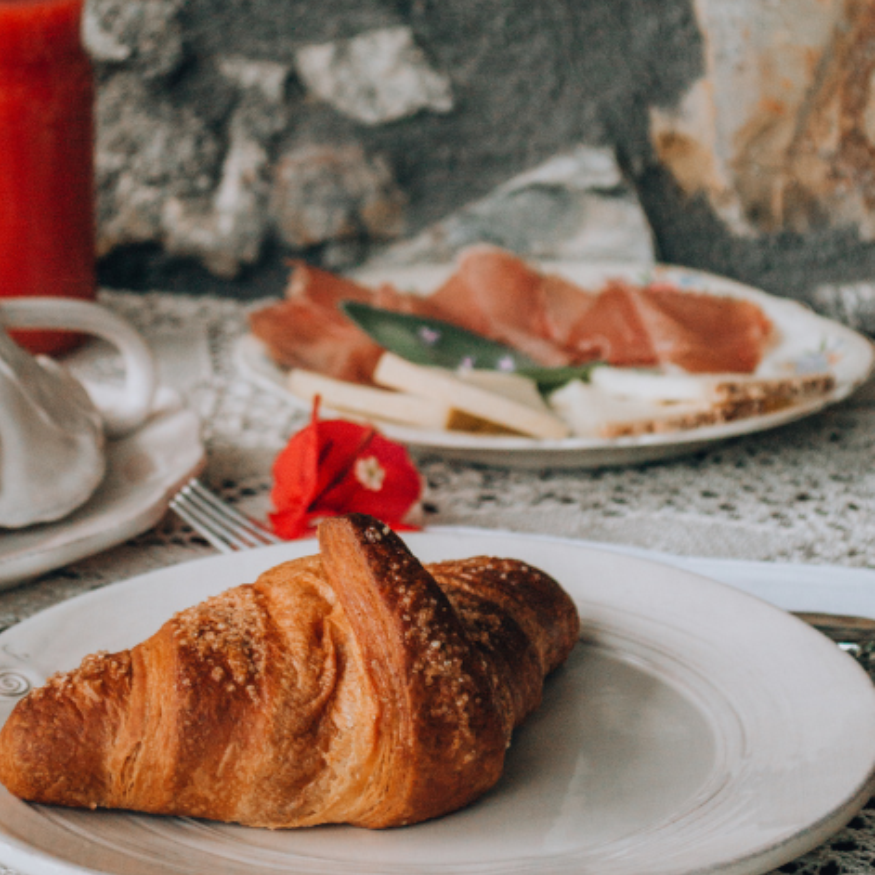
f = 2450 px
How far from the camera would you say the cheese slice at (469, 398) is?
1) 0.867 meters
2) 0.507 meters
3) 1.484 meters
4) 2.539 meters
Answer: 1)
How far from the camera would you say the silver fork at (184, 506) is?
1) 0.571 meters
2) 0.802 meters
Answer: 2)
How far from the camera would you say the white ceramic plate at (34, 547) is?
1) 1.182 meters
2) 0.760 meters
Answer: 2)
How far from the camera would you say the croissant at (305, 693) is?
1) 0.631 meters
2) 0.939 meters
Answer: 1)
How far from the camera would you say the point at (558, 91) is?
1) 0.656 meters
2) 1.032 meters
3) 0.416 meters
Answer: 2)
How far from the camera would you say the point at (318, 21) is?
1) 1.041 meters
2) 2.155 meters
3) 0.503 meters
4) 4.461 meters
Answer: 1)
